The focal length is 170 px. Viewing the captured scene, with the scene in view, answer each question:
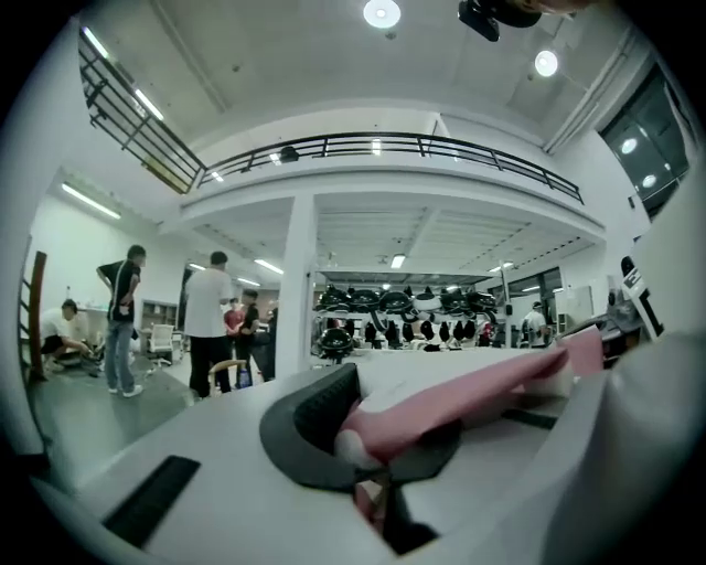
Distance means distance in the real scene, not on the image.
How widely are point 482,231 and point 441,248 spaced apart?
93.5cm

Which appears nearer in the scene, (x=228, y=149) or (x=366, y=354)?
(x=366, y=354)

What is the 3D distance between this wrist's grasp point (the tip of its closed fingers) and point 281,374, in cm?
153.2

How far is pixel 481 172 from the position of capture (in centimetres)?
142.0

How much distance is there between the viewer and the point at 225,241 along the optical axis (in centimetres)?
303.0

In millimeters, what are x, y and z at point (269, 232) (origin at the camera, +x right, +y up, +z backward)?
(-1610, 935, -2882)

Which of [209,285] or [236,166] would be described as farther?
[236,166]

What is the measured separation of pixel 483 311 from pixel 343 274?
4.702 feet

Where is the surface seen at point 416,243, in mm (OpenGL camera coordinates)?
(1062, 671, -2769)

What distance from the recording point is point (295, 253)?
1.483 meters

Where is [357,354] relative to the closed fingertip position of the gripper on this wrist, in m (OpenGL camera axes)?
(0.019, -0.672, -1.469)

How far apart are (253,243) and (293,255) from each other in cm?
257.0

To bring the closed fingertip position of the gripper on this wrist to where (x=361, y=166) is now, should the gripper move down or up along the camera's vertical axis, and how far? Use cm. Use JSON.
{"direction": "up", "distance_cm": 125.8}

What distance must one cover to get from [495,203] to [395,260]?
1976 mm

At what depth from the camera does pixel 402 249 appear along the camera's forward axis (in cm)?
340.5

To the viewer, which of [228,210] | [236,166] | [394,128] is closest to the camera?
[228,210]

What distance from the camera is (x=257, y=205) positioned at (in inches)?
68.81

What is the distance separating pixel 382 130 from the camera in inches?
147.16

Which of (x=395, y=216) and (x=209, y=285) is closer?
(x=209, y=285)

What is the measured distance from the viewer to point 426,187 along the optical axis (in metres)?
1.522

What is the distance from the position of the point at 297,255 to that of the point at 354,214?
1298 mm

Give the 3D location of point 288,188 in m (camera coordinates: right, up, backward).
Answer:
(-0.747, 1.051, -1.657)

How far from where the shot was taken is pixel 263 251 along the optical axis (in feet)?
12.075

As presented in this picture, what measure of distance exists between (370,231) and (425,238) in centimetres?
107.3

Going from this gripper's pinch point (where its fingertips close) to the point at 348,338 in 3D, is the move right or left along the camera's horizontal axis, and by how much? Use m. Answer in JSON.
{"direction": "left", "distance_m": 0.079}

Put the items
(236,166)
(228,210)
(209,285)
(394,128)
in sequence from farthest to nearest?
(394,128) > (236,166) > (228,210) > (209,285)

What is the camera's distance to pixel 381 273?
5.153 feet
